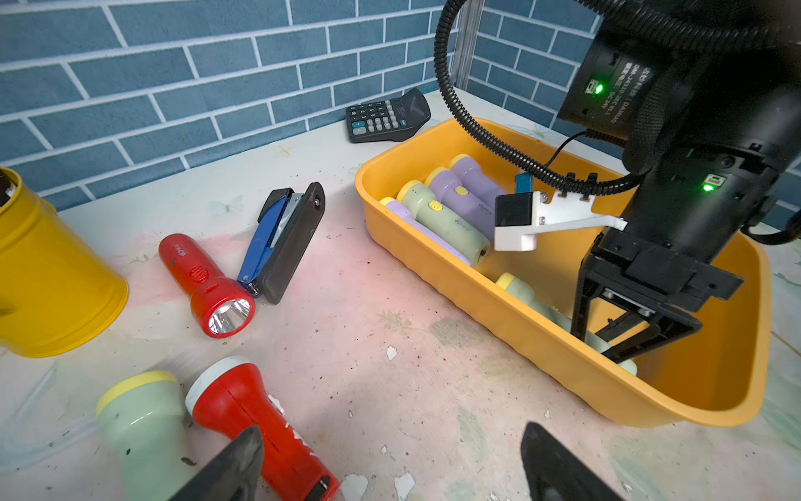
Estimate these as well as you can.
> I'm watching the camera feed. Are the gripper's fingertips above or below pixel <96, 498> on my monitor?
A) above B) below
A) above
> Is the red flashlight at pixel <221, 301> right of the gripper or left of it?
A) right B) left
B) left
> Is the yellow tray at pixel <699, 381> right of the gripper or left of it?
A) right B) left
A) right
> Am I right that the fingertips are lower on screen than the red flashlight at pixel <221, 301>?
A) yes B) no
A) yes
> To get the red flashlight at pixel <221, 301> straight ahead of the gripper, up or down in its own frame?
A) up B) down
B) down
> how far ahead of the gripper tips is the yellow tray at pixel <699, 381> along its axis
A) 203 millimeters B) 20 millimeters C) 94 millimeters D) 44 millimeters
C) 94 millimeters
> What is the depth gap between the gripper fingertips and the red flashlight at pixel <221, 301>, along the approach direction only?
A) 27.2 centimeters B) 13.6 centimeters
B) 13.6 centimeters
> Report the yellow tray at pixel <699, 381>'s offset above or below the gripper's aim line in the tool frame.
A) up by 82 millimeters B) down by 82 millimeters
B) down by 82 millimeters
